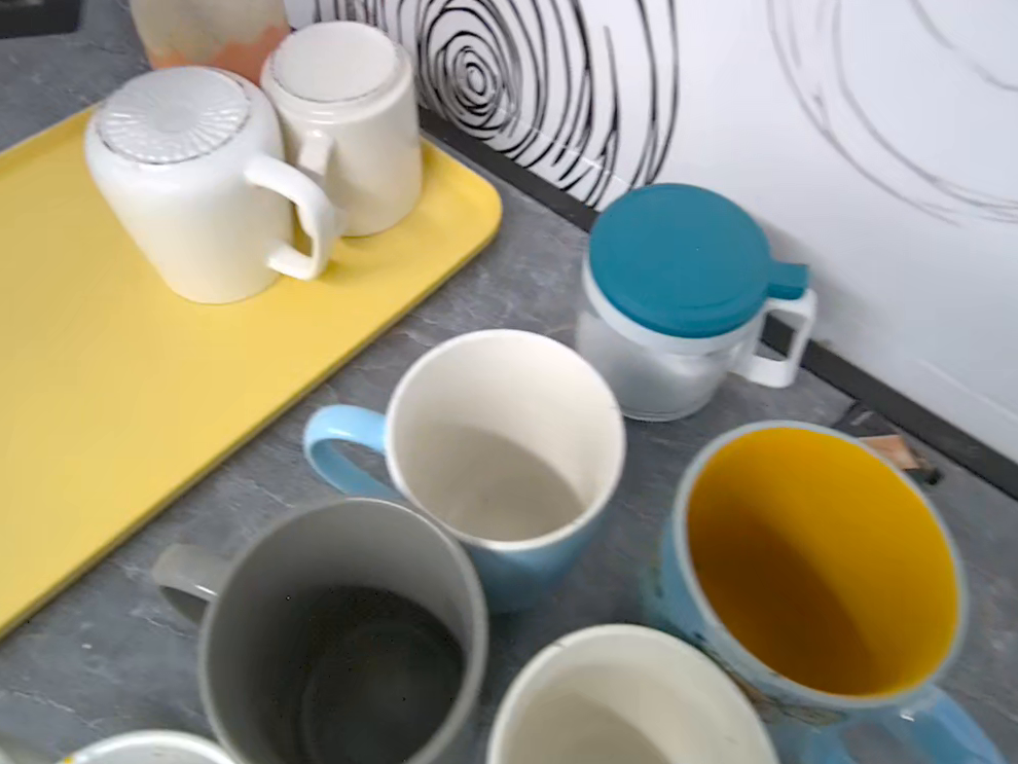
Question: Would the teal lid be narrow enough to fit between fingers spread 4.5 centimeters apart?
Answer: No

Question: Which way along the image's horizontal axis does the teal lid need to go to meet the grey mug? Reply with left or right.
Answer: Left

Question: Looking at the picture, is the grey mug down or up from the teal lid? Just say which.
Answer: Down

